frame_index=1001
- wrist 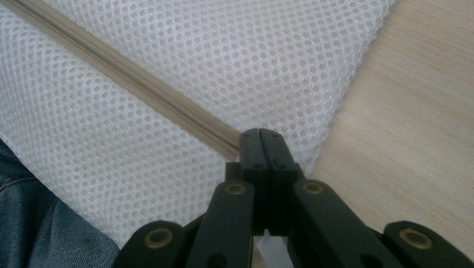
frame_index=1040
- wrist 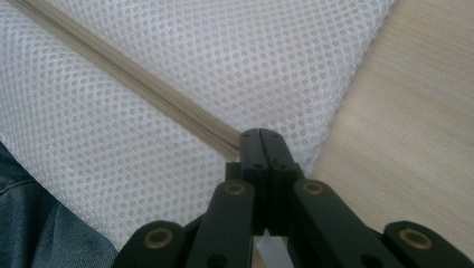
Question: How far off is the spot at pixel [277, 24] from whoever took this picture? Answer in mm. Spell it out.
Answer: One hundred sixteen millimetres

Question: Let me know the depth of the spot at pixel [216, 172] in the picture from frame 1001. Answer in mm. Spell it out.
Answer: Ninety-six millimetres

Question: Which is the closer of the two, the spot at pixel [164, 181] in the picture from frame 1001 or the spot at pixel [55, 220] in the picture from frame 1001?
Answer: The spot at pixel [164, 181] in the picture from frame 1001

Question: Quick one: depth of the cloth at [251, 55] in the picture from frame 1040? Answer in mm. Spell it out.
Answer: One hundred thirteen millimetres

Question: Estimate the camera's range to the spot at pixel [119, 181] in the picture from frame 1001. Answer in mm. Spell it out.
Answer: One hundred four millimetres

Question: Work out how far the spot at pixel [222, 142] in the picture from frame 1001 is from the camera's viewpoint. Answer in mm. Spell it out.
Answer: Ninety-nine millimetres

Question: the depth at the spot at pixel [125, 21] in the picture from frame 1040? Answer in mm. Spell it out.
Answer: One hundred thirty-one millimetres

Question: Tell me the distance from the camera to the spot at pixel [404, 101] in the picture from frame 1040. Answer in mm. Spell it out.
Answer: One hundred six millimetres

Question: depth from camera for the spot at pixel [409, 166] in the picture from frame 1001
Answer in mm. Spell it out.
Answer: One hundred millimetres

